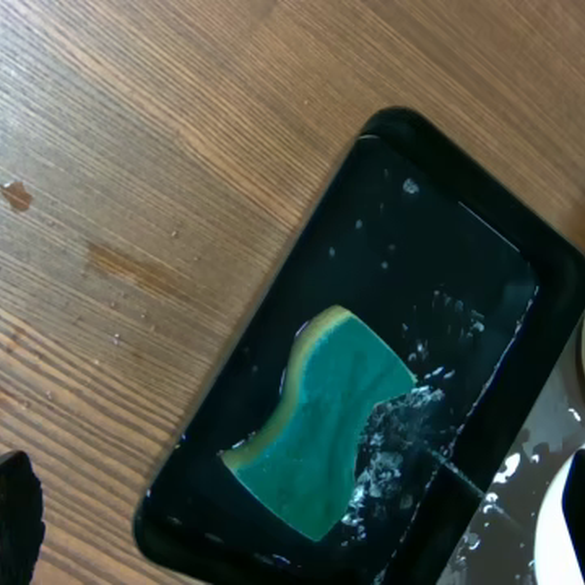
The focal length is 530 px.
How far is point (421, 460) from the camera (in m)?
0.35
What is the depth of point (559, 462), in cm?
38.4
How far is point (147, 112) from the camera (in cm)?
27.6
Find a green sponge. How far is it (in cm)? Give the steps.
Pixel: (346, 374)
Opposite edges: (268, 507), (376, 337)
Span in pixels = √((376 - 268)² + (507 - 337)²) = 201 px
Physical span ≈ 12.1 cm
Distance = focal length × physical span / span in pixels = 530 × 12.1 / 201 = 31.9 cm
